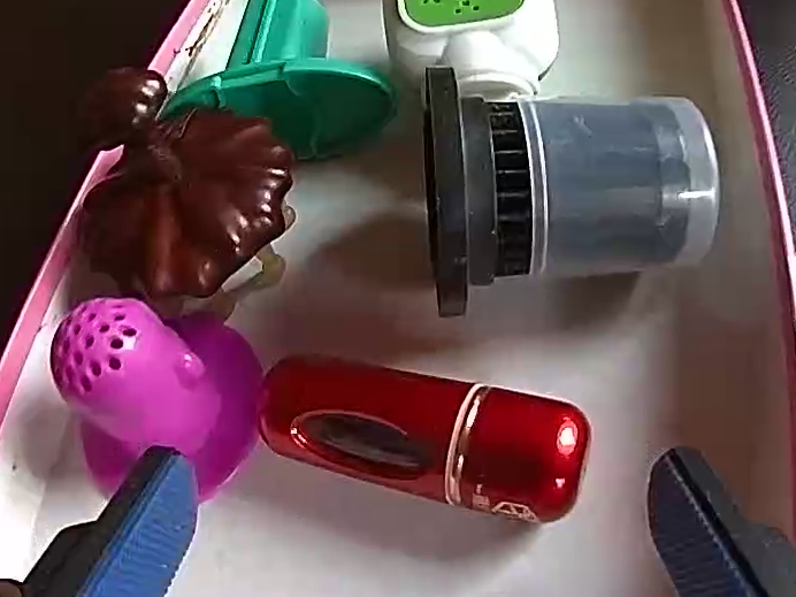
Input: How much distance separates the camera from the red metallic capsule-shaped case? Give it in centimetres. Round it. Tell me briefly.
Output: Approximately 14 cm.
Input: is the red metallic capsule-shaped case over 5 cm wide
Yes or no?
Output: no
